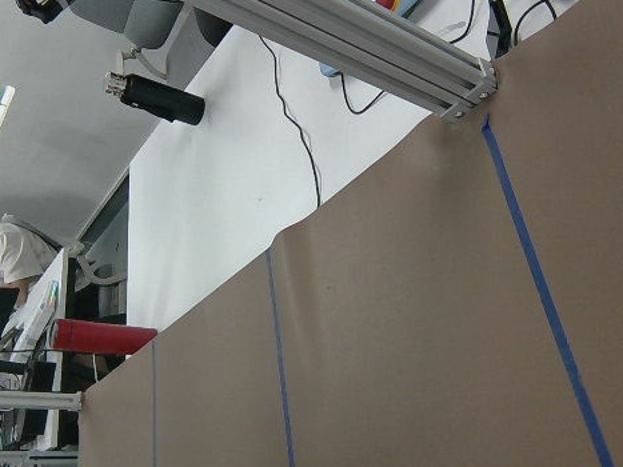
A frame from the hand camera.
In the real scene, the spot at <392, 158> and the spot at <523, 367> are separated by 28.8cm, point to point.
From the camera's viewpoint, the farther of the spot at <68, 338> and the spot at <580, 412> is the spot at <68, 338>.
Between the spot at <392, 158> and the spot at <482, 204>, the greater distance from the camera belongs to the spot at <392, 158>.
